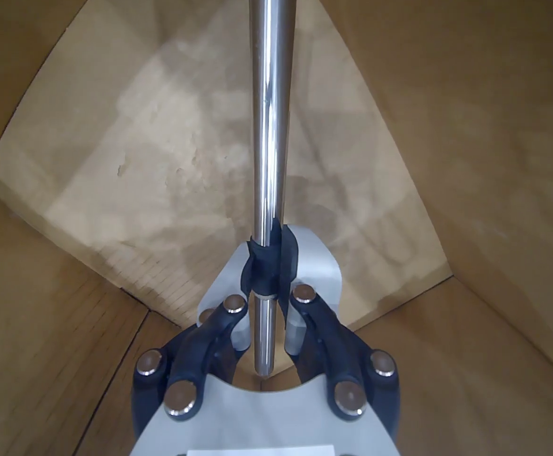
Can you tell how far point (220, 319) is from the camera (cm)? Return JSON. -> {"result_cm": 8}
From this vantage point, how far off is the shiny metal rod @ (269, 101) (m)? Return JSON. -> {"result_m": 0.08}
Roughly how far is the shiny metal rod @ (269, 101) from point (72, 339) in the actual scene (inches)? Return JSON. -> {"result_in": 7}
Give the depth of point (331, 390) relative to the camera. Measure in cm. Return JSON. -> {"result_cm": 6}
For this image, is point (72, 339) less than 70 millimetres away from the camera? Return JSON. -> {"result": false}
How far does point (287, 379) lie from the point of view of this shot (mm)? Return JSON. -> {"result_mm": 228}
